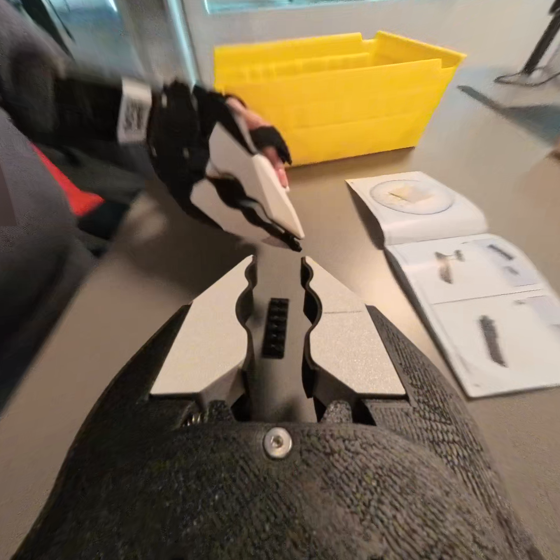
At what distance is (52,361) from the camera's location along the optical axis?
0.178 meters

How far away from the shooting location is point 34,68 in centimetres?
11.9

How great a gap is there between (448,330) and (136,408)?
19.5cm

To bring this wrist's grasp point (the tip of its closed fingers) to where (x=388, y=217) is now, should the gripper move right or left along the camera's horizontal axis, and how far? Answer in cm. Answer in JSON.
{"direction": "right", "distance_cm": 10.9}

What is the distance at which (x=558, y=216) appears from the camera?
245mm

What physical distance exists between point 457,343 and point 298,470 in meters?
0.171

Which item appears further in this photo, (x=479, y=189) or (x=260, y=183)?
(x=479, y=189)

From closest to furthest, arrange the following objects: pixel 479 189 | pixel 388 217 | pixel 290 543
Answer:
pixel 290 543 < pixel 388 217 < pixel 479 189

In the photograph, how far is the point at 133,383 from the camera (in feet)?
0.218

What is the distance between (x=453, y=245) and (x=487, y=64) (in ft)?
11.276

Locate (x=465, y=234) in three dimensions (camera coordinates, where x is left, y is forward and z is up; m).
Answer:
(-0.183, 0.231, 0.045)

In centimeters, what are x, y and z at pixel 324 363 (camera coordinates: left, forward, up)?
(-1.3, 7.2, -2.5)

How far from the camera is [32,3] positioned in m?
1.089

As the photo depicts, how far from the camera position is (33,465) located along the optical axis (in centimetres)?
13.9

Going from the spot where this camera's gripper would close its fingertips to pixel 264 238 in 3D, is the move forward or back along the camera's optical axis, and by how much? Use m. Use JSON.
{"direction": "forward", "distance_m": 0.023}

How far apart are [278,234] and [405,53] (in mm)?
403

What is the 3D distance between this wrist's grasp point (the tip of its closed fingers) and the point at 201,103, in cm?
12.9

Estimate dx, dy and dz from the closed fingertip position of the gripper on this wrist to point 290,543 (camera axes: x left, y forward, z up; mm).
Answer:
(-2, -115, -56)

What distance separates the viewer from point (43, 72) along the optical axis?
12.0cm

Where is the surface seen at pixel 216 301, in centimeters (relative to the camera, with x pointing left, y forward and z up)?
(2.6, 9.7, -0.9)

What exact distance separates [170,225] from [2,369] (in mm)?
215

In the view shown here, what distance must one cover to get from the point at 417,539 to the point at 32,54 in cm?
22.8

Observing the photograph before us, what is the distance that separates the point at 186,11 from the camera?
191.2 cm

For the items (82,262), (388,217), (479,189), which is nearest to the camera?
(388,217)

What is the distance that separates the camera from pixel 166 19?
6.177 feet

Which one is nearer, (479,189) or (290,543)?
(290,543)

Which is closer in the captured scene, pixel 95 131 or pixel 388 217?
pixel 95 131
